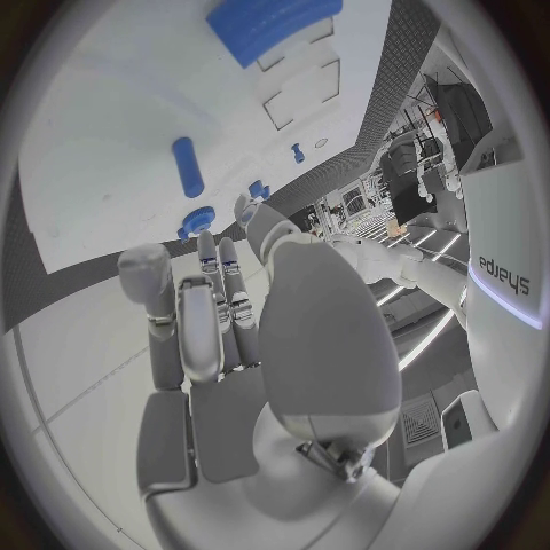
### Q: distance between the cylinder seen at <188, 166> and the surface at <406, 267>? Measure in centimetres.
58.5

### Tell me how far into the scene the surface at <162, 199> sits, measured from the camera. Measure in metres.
0.154

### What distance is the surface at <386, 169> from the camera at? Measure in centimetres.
136.1

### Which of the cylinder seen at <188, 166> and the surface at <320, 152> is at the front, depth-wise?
cylinder seen at <188, 166>

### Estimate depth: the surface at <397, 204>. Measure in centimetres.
208.7

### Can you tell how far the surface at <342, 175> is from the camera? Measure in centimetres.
43.6

